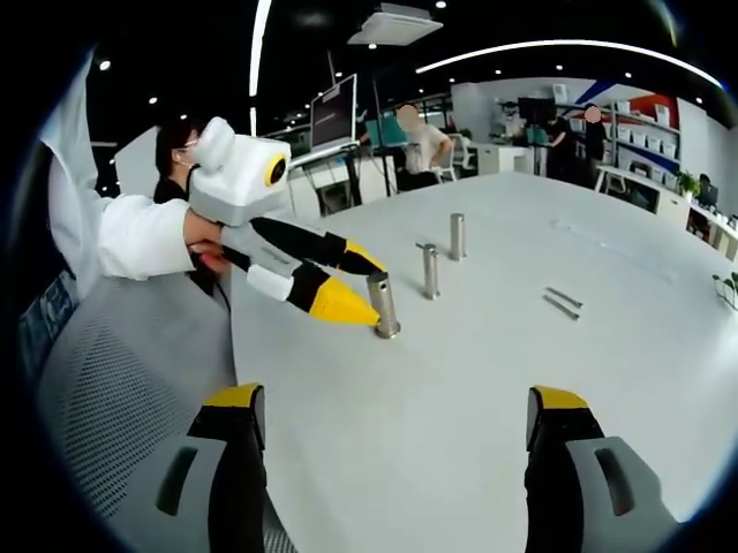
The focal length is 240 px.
which one closer to camera, the spot at (514, 190) or the spot at (200, 267)?
the spot at (200, 267)

What distance is the spot at (491, 409) from the camera at? Measure in metres.
0.150 m

Is the spot at (452, 115) more distant from the camera than 1.9 m? Answer yes or no.
yes

Looking at this photo, is the spot at (557, 363) or the spot at (414, 333) farther from where the picture was taken?
the spot at (414, 333)

Give me the range from the camera to the spot at (249, 181). Measure in metres.
0.139 m

